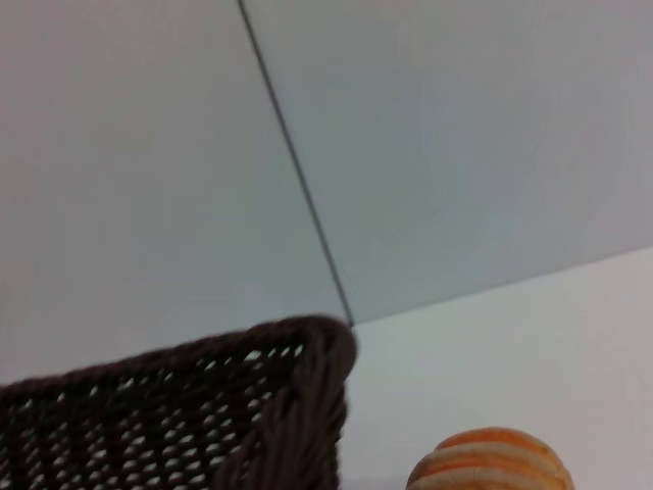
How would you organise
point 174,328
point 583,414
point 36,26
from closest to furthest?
point 583,414, point 36,26, point 174,328

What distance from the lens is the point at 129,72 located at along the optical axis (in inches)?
22.82

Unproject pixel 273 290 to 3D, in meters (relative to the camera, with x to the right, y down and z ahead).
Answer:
(-0.063, 0.047, 0.658)

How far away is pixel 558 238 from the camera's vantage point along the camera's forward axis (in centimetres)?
61.2

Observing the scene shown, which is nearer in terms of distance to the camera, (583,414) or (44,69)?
(583,414)

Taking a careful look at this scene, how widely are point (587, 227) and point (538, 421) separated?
0.703 feet

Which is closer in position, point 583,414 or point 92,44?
point 583,414

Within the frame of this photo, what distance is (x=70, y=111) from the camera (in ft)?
1.967

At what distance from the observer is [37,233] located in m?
0.652

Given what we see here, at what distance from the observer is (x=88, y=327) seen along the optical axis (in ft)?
2.268

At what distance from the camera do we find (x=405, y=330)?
63.6 centimetres

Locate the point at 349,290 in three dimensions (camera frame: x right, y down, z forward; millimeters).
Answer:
(17, 47, 658)

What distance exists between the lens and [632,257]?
60.2 cm

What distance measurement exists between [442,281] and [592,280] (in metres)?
0.142

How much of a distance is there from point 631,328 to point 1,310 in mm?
639

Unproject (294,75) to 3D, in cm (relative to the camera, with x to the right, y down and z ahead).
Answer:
(-3.6, -15.8, 57.2)

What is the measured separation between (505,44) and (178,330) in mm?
441

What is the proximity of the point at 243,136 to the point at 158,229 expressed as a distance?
0.137m

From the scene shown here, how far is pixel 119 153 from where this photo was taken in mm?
612

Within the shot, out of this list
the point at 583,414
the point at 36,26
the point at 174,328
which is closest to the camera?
the point at 583,414

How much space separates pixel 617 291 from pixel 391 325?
0.219m

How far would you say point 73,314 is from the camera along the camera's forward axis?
687mm
